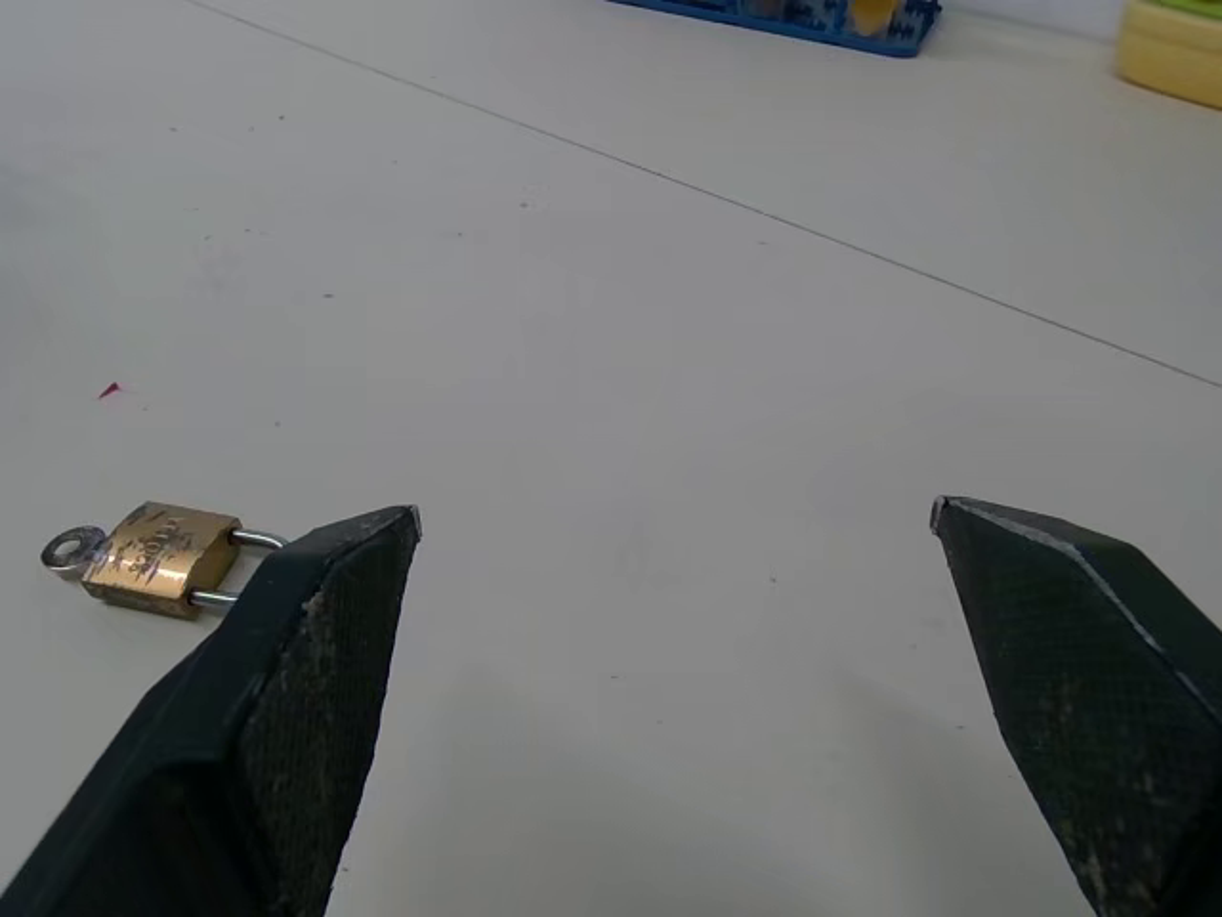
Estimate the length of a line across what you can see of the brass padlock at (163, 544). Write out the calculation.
Actual size ≈ 2.3 cm
Edges: (151, 612), (171, 505)
Size in pixels = √((171 - 151)² + (612 - 505)²) = 109 px
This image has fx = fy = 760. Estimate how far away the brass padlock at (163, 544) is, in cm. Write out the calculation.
Depth = focal length · actual size / size in pixels = 760 · 2.3 / 109 = 16.0 cm
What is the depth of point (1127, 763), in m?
0.065
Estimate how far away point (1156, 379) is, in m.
0.237
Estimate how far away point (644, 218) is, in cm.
28.3
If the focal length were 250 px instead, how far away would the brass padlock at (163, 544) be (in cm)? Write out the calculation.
Depth = focal length · actual size / size in pixels = 250 · 2.3 / 109 = 5.3 cm
